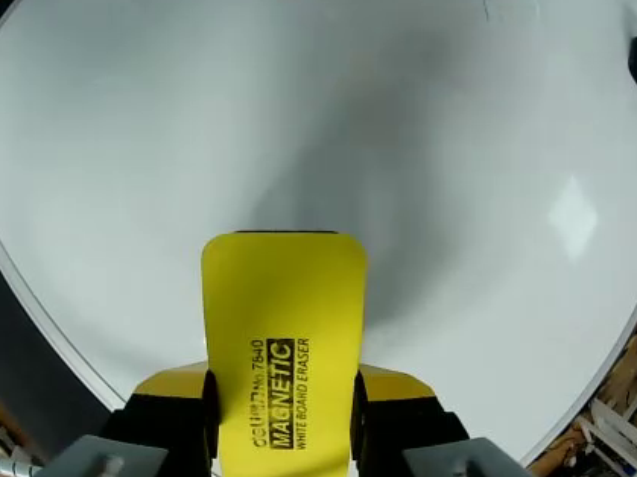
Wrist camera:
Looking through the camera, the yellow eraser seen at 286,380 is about 3.7 in away.
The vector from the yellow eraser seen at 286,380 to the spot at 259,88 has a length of 5.0 in.
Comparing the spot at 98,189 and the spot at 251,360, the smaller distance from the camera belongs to the spot at 251,360.
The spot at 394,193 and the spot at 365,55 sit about 2.8 in from each other.
